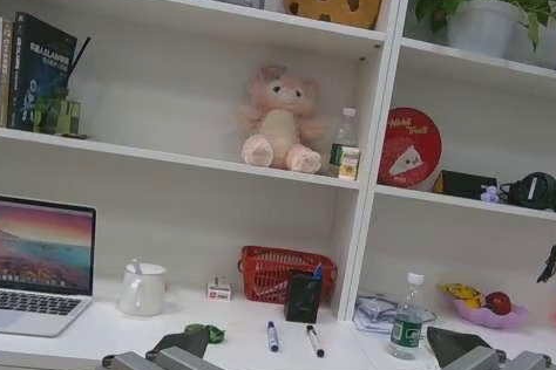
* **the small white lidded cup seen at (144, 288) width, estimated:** 3.4 inches
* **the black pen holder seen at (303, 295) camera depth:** 42.2 inches
